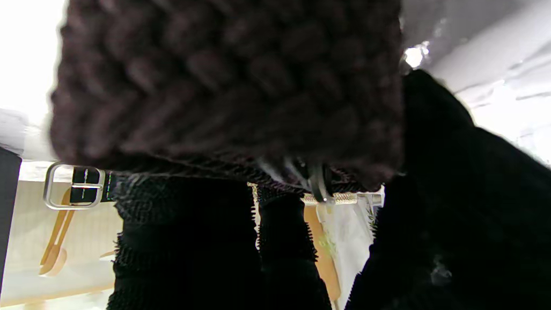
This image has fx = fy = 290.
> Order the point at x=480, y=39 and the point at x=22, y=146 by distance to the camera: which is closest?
The point at x=480, y=39
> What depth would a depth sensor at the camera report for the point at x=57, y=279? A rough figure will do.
52 centimetres
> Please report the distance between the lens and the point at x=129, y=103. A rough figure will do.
5 centimetres
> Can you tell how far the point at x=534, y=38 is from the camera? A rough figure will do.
7 centimetres
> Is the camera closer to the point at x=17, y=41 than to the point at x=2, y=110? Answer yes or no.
Yes
